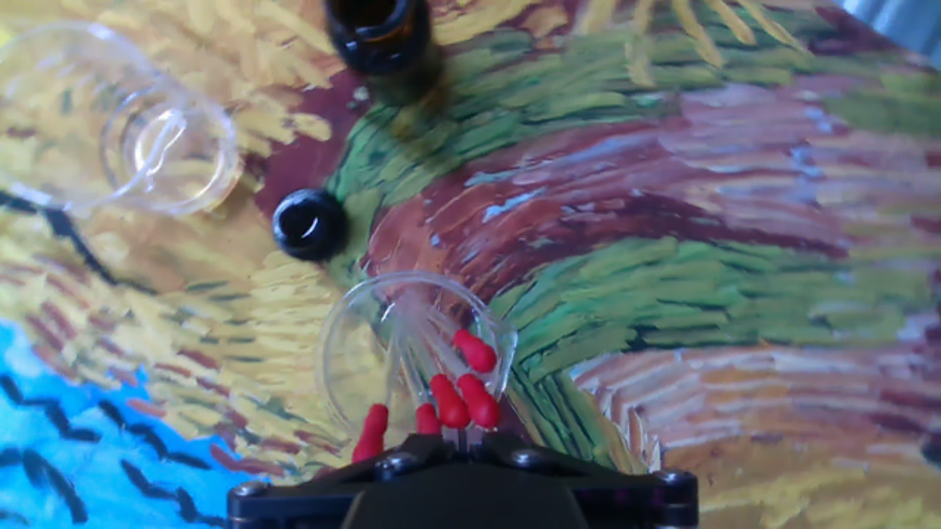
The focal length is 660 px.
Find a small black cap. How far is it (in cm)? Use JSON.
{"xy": [309, 221], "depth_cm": 38.9}
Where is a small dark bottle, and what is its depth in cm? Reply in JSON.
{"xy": [380, 28], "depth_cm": 30.9}
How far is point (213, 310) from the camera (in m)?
0.406
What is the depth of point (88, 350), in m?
0.406
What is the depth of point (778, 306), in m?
0.407
